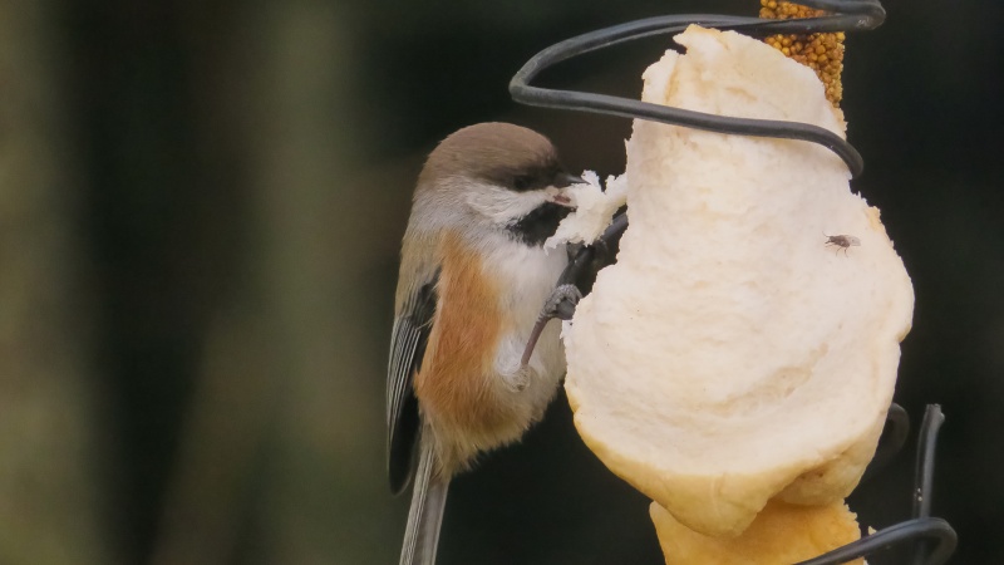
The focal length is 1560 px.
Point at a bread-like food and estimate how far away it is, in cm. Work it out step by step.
Location: (737, 301)
Opposite edges: (733, 535), (744, 38)
Span in the image = √((744 - 733)² + (535 - 38)²) = 497 px
Actual span ≈ 9.7 cm
Depth = focal length × actual span / span in the image = 1560 × 9.7 / 497 = 30.4 cm
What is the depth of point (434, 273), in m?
0.450
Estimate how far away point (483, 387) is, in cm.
45.0
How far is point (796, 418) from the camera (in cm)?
30.1
